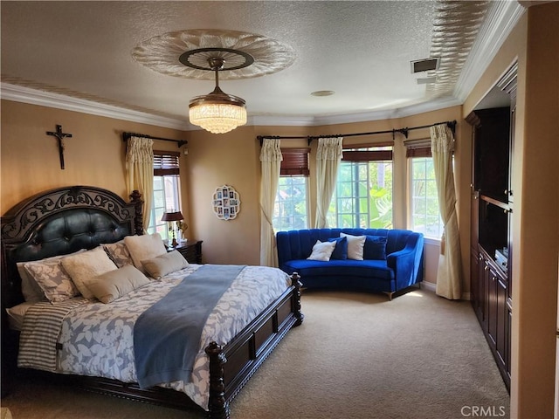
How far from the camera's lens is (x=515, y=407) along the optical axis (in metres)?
2.10

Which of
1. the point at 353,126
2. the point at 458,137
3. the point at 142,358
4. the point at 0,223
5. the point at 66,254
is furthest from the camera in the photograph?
the point at 353,126

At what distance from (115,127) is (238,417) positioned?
12.0 feet

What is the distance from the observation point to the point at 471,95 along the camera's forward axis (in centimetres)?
393

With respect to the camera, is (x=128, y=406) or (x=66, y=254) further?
(x=66, y=254)

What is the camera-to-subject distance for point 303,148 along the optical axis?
5.93m

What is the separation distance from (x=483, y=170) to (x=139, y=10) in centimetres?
352

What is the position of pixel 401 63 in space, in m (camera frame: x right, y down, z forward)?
(1.02, -1.23, 3.15)

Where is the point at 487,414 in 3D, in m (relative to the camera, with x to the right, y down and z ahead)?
(1.42, 1.40, 2.56)

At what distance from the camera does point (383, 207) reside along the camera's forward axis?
19.0 feet

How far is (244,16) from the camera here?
2.16 meters

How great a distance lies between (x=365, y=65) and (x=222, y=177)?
10.5ft

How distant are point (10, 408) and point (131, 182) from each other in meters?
2.69

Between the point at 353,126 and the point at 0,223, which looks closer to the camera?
the point at 0,223

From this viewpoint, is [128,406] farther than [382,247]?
No

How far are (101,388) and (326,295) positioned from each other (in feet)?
9.99

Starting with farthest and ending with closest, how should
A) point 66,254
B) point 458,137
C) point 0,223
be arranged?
point 458,137 > point 66,254 > point 0,223

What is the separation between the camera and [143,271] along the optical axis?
399 cm

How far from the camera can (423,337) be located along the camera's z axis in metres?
3.73

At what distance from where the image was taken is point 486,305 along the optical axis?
3492 millimetres

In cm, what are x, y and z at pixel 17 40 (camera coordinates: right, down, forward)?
(-168, -108, 241)

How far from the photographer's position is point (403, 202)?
554 cm

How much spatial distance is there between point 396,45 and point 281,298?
2.48 meters
